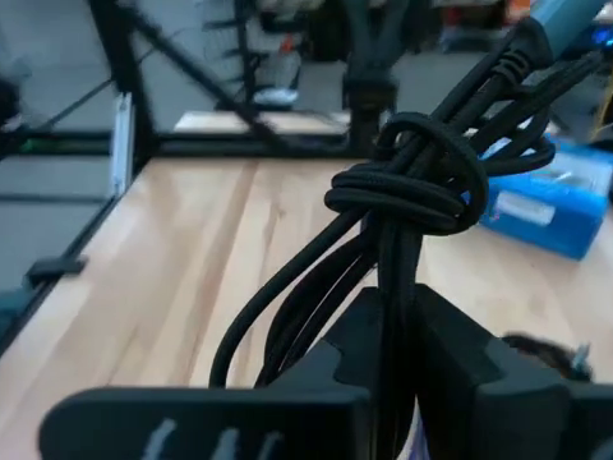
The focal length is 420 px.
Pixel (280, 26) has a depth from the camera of 322 millimeters.
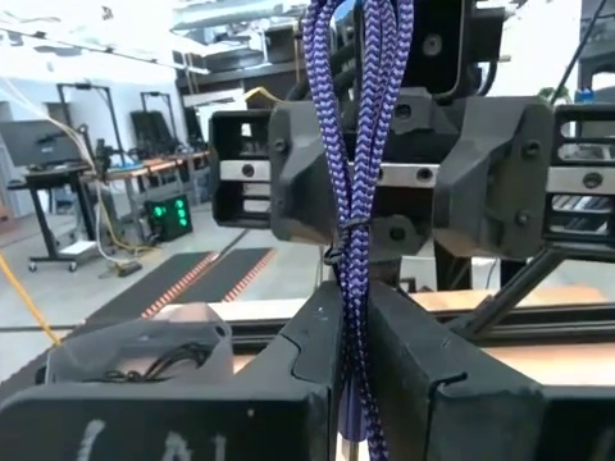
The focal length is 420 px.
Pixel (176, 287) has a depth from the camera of 3242 millimeters.
